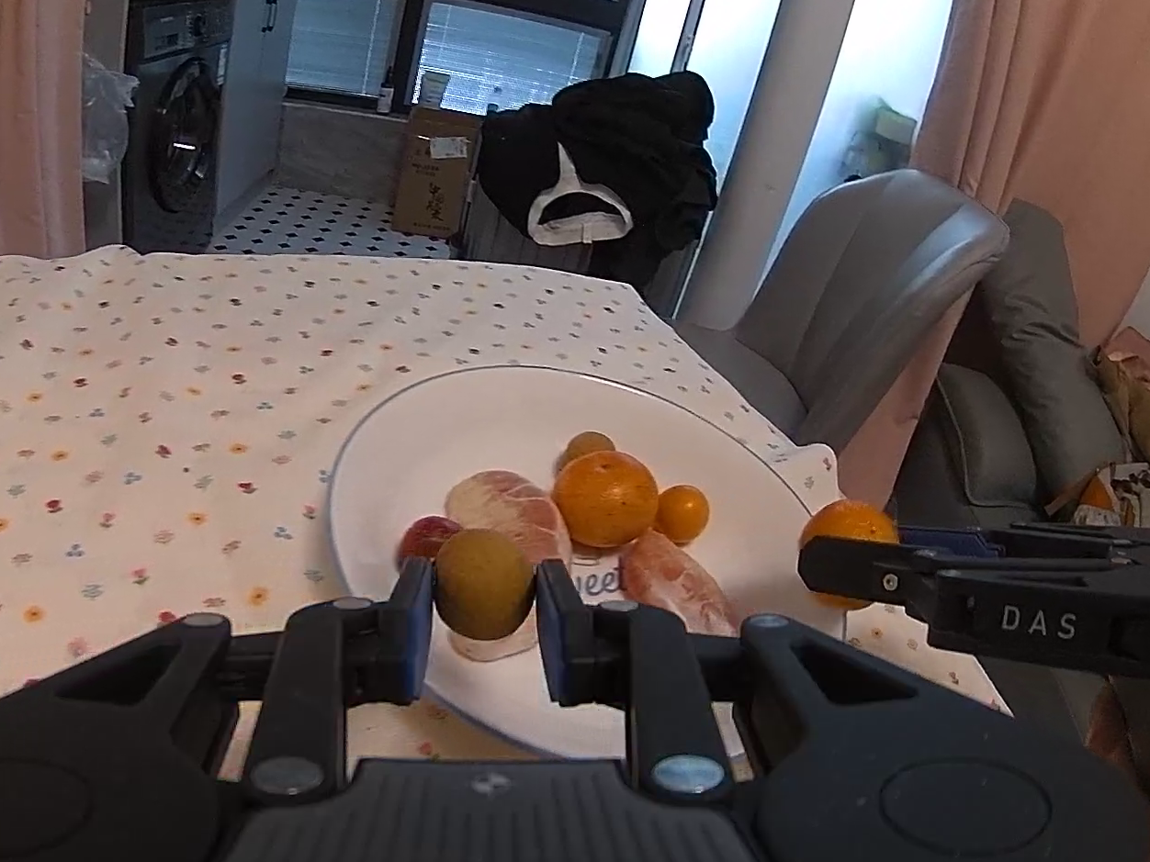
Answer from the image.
Does the small orange fruit at (604, 494) measure less than 20 mm from side to side? (yes/no)
No.
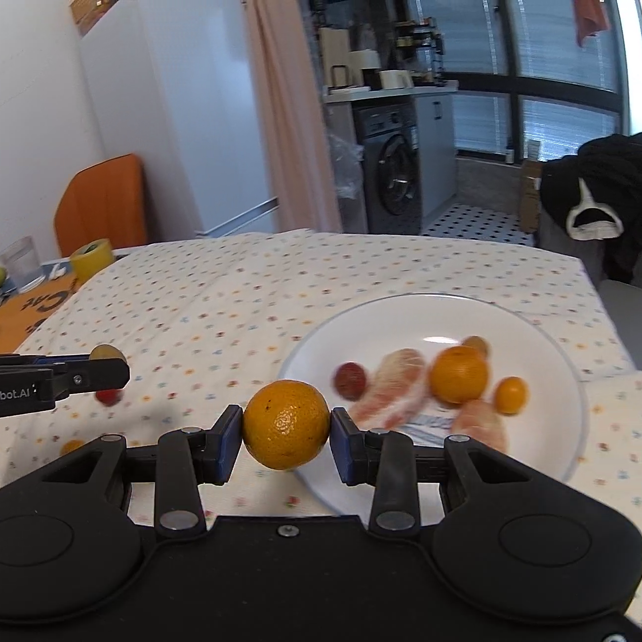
Does the red fruit at (350, 382) measure less than 10 mm from side to side? (yes/no)
No.
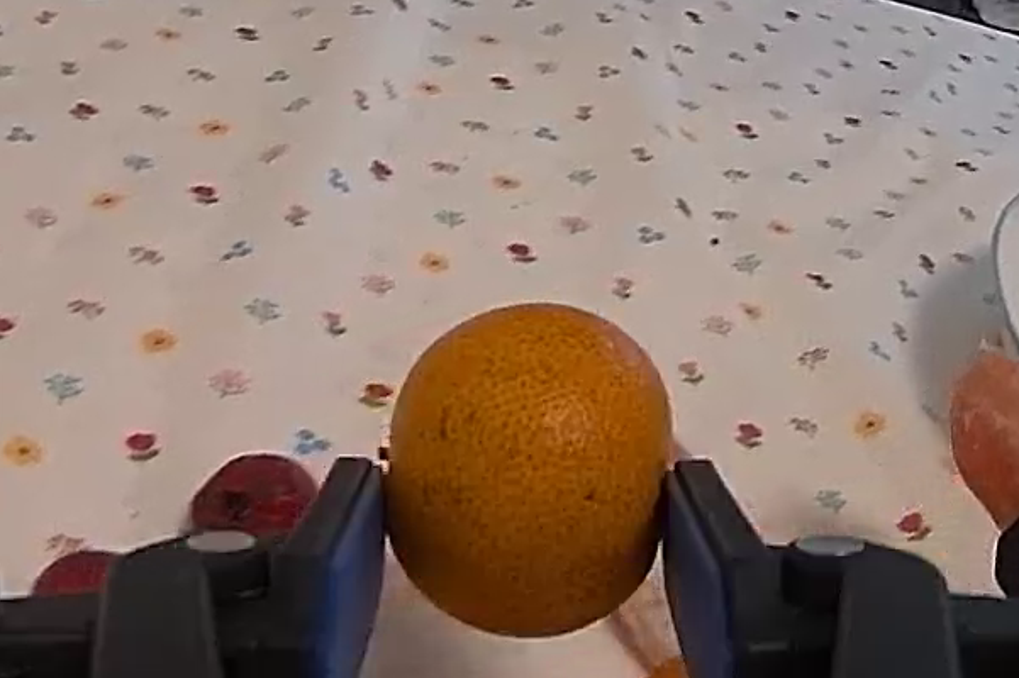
Does the orange at (528, 446) measure less than 14 mm from side to side? (yes/no)
No.
